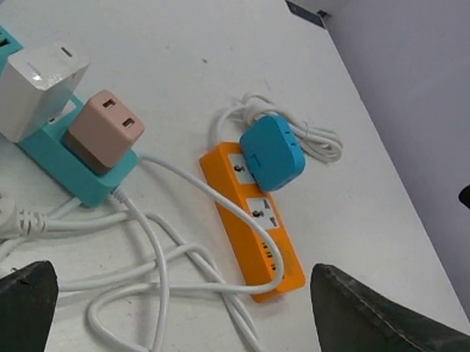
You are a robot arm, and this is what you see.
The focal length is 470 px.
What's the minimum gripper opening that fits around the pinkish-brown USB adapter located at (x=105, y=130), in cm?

About 5.0 cm.

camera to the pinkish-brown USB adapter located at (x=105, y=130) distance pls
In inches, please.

About 12.3 in.

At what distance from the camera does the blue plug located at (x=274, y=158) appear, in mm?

About 441 mm.

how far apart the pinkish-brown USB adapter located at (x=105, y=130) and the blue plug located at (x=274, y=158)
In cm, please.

About 18.5 cm.

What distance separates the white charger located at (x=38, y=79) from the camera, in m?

About 0.277 m.

